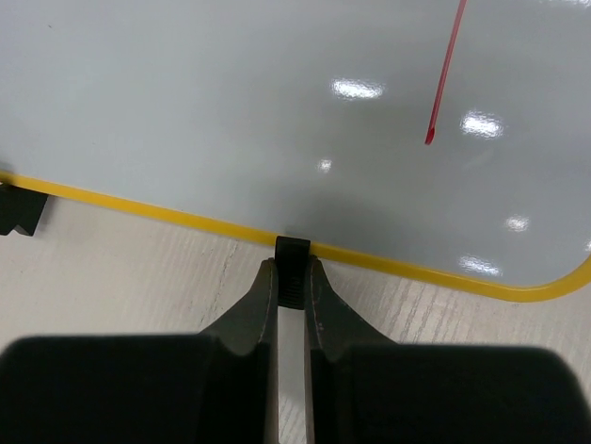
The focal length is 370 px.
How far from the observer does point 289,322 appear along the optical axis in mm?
165

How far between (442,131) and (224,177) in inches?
3.78

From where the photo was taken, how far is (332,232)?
16.2 cm

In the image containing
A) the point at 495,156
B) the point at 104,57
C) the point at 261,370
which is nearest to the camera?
the point at 261,370

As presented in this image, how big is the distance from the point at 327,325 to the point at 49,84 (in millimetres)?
189

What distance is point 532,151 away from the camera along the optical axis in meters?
0.145

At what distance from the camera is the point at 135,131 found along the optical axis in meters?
0.175

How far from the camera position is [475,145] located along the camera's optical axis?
148 mm

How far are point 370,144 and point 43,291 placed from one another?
181 millimetres

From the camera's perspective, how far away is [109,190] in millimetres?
183

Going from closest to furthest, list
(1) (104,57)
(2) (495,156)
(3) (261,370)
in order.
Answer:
(3) (261,370), (2) (495,156), (1) (104,57)

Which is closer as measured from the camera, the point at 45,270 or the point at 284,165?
the point at 284,165

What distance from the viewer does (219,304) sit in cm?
17.4

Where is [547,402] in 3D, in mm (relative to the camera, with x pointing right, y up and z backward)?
(21, -15, -30)

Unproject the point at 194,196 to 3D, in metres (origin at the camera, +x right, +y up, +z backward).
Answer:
(-0.048, 0.012, -0.173)

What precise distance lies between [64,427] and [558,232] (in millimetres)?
173

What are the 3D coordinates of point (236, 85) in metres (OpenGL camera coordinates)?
(-0.026, 0.060, -0.161)

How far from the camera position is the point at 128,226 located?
0.189 m

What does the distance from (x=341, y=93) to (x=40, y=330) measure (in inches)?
7.40

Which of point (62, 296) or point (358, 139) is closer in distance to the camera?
point (358, 139)

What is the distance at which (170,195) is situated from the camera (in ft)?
0.577

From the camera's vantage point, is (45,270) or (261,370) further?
(45,270)

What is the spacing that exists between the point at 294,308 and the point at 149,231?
8.7 centimetres
